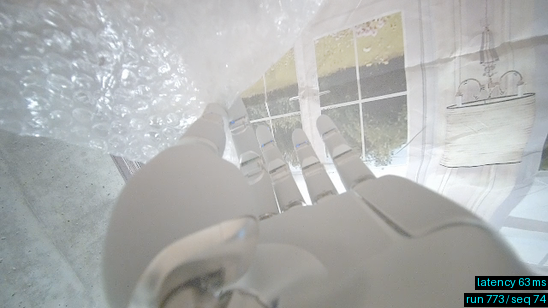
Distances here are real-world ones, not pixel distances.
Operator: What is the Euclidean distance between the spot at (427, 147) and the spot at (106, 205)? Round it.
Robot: 1.03 m.
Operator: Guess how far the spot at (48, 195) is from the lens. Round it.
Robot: 0.62 m.
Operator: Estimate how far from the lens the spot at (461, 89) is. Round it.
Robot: 0.31 m.
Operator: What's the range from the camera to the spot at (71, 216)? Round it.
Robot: 0.66 m.
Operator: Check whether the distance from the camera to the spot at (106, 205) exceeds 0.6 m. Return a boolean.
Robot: True
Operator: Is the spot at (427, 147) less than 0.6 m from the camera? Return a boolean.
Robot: True
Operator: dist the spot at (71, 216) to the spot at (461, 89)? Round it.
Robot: 1.10 m.
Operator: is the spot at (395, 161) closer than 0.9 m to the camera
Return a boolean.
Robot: True
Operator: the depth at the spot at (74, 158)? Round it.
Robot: 0.69 m.
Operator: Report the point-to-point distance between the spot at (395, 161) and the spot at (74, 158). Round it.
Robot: 1.00 m.
